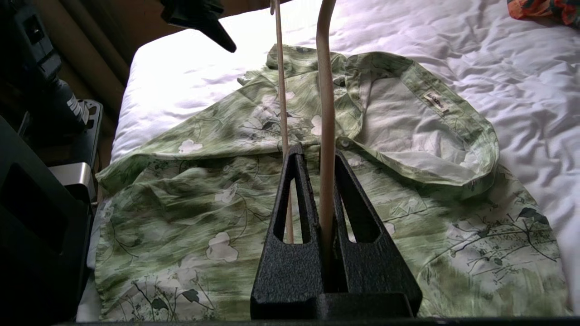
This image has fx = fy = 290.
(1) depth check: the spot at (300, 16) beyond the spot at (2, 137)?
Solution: Yes.
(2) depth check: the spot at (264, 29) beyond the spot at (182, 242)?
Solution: Yes.
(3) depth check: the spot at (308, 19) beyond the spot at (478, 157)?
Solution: Yes.
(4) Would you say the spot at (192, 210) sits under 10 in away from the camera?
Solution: No.
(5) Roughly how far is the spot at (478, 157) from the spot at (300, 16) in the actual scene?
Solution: Approximately 23.1 in.
